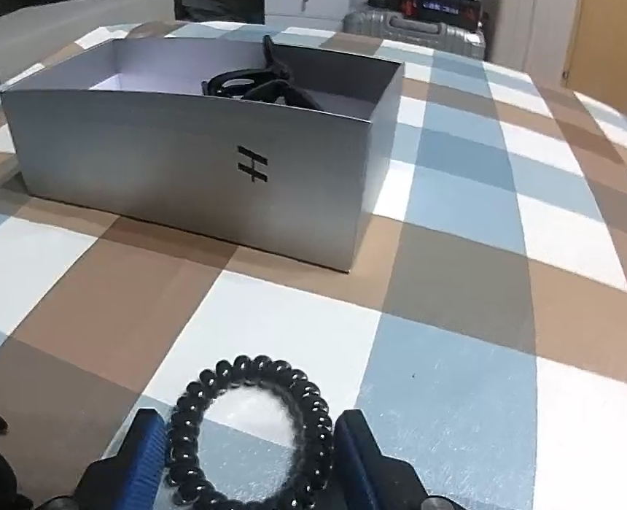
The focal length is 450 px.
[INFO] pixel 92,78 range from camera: 24 centimeters.
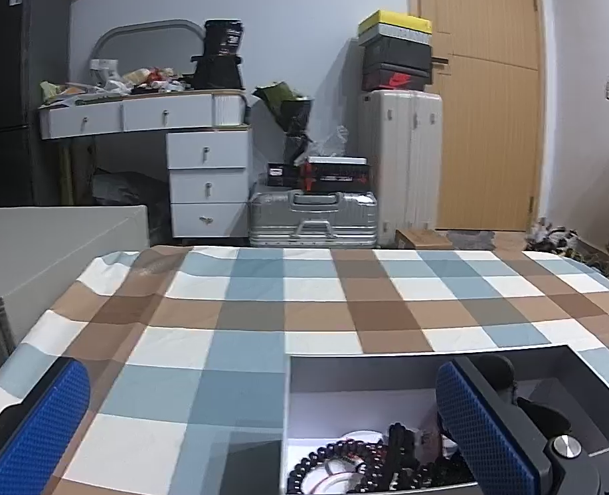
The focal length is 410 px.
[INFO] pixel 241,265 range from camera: 51 centimeters.
